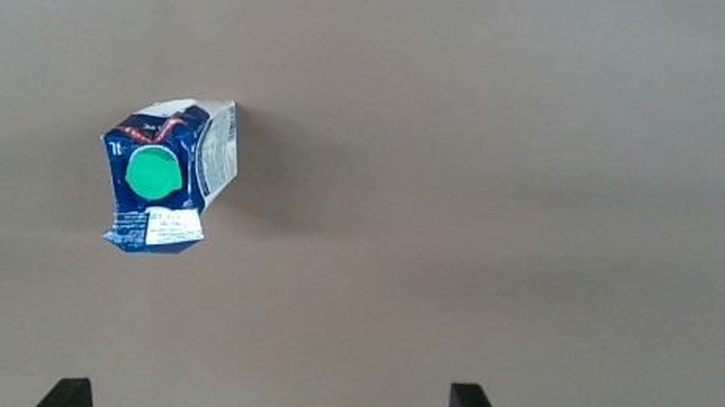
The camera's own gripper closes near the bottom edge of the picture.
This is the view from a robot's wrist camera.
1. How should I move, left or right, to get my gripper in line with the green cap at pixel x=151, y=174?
Left.
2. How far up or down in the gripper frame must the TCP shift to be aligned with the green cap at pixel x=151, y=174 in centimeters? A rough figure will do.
4 centimeters up.
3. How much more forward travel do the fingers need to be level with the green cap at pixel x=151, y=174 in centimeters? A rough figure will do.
22 centimeters.
